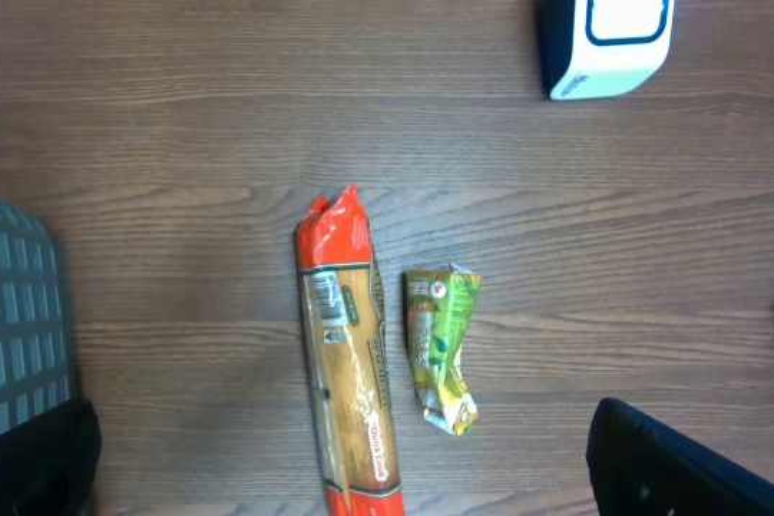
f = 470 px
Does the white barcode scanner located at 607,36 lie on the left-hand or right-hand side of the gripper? From what I can see, right.
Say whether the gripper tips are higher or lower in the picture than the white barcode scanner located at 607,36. The gripper tips are lower in the picture.
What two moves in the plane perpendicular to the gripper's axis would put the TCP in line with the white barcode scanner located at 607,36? Go 23.0 cm to the right and 7.0 cm up.
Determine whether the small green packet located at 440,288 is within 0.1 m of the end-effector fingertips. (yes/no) No.
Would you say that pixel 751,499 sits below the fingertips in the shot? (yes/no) Yes.
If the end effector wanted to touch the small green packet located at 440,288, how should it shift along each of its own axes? Measured from the fingertips in gripper coordinates, the small green packet located at 440,288 lies 8.3 cm to the right, 11.6 cm down and 26.0 cm forward.
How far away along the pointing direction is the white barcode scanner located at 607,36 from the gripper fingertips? The white barcode scanner located at 607,36: 36.9 cm.
